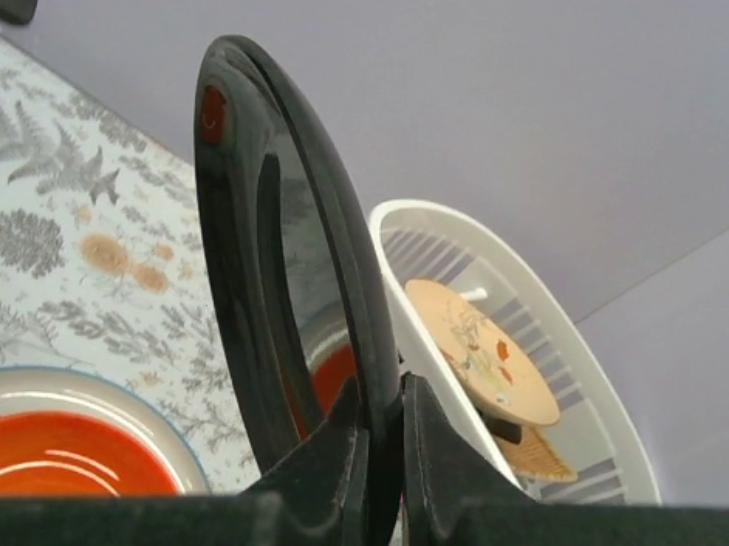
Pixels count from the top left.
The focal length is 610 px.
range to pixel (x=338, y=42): 60.8cm
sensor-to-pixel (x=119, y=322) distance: 48.5cm
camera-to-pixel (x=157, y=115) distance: 66.2cm
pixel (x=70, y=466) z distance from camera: 35.0cm
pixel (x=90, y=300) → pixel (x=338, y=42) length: 33.5cm
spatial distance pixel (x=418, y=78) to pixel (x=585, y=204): 25.1cm
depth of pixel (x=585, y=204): 71.1cm
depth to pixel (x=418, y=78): 62.8cm
